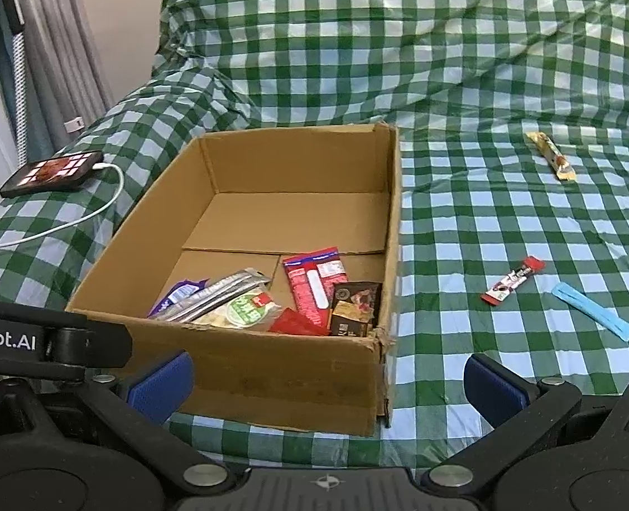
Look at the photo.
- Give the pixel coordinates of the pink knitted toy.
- I can't spot any pink knitted toy.
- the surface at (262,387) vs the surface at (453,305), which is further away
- the surface at (453,305)
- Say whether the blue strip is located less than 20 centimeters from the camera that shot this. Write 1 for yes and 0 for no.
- 0
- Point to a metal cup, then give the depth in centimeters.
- No metal cup in view, so I can't say.
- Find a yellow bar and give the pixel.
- (551,156)
